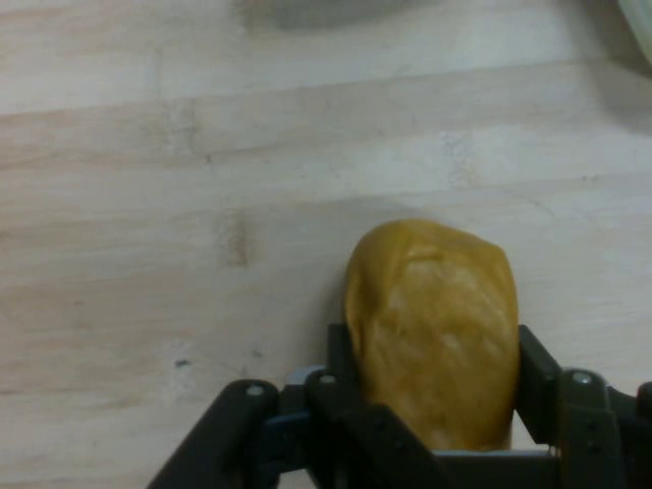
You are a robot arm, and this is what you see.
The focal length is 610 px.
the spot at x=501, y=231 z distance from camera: 21.1 centimetres
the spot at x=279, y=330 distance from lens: 20.8 centimetres
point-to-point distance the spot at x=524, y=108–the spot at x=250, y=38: 10.2 centimetres
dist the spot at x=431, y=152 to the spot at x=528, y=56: 5.0 centimetres
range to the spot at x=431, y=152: 21.7 centimetres
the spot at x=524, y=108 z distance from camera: 21.8 centimetres
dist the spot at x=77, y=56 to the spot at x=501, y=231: 16.6 centimetres
